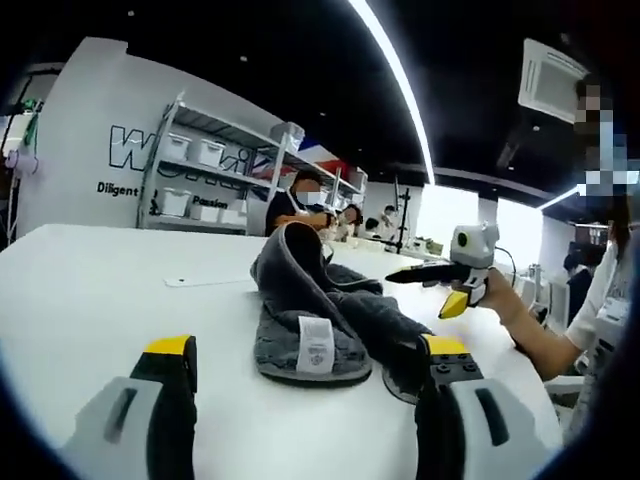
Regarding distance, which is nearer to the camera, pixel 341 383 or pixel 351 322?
pixel 341 383

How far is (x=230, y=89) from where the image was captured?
90.40 inches

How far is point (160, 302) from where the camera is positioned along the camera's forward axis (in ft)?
0.725

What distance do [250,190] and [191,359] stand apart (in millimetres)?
3239

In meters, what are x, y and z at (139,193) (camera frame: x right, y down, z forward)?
(-1.960, -0.548, 1.714)

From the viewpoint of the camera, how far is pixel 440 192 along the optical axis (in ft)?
17.774

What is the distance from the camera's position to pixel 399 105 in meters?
2.603

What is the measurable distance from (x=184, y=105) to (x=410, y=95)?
2.545 metres

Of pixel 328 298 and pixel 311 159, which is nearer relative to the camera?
pixel 328 298

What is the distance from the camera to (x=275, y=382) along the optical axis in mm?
147

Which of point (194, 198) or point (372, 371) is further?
point (194, 198)

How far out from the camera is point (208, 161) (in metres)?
1.760

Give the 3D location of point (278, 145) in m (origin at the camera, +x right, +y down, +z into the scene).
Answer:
(-0.464, -1.266, 2.526)

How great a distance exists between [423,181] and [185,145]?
612.4cm

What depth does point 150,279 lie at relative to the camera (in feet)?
0.901

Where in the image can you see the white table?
(90,291)

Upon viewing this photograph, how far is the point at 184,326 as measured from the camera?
0.627ft

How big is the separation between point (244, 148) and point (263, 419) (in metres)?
3.263
